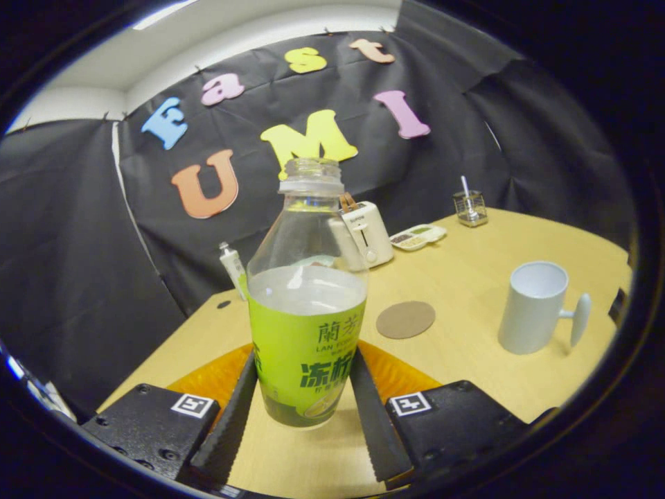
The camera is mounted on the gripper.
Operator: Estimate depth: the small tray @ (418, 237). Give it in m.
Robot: 0.664 m
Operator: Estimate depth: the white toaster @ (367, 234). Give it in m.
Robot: 0.554 m
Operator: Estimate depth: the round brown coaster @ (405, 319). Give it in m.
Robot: 0.320 m
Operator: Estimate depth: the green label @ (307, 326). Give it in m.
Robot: 0.086 m
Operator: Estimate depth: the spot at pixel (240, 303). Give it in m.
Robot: 0.625 m
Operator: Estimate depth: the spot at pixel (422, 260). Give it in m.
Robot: 0.532 m
